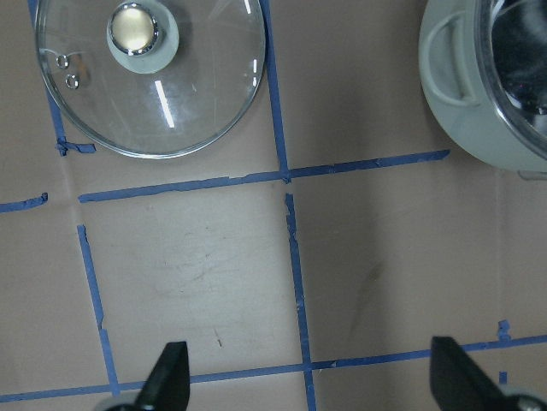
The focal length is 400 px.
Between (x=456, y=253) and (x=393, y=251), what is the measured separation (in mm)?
74

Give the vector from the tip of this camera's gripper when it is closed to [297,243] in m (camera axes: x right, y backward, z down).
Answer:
(0.011, -0.299, -0.013)

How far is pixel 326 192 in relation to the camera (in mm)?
448

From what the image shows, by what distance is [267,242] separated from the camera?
459 millimetres

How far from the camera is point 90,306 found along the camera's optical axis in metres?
0.47

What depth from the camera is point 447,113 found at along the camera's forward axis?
1.204 ft

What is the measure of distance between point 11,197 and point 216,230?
23.7 centimetres

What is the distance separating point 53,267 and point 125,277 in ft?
0.28

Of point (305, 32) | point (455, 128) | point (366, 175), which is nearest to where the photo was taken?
point (455, 128)

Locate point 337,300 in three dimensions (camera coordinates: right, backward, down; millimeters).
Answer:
(71, -472, 115)

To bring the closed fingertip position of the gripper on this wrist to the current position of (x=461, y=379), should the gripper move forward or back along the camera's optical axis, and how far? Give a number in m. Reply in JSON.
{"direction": "back", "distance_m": 0.039}

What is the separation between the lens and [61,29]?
16.34 inches

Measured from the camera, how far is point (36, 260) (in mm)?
463

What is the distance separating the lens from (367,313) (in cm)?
47.5

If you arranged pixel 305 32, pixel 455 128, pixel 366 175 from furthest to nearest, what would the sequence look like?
pixel 366 175 → pixel 305 32 → pixel 455 128

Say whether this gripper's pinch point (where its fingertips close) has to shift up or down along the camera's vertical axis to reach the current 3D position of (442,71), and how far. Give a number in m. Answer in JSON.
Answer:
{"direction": "up", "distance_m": 0.167}

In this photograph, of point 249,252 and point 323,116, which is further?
point 249,252

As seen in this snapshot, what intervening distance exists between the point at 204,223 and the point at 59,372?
0.27m

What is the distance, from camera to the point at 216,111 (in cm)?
43.1

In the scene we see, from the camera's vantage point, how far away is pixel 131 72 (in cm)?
42.4

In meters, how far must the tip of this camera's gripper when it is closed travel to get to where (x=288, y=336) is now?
0.34

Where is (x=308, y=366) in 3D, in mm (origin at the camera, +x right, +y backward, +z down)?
(39, -488, 200)

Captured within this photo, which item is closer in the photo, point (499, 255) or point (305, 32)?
point (305, 32)

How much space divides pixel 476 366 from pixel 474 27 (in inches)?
10.33

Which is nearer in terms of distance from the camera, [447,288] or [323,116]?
[323,116]

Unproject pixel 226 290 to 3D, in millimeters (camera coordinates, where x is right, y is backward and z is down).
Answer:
(-61, -470, 102)

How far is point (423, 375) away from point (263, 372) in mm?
198
